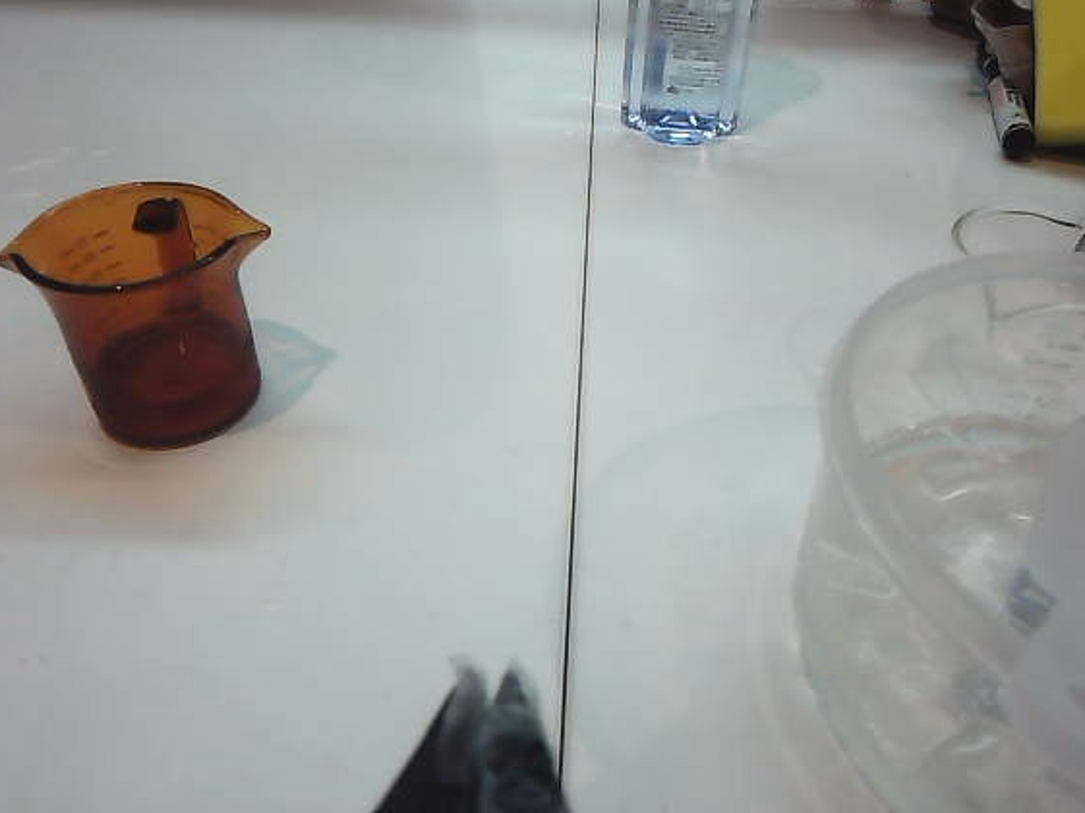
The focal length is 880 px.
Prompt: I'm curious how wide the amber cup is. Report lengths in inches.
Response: My estimate is 2.5 in.

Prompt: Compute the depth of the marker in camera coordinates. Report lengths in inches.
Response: Looks like 17.7 in.

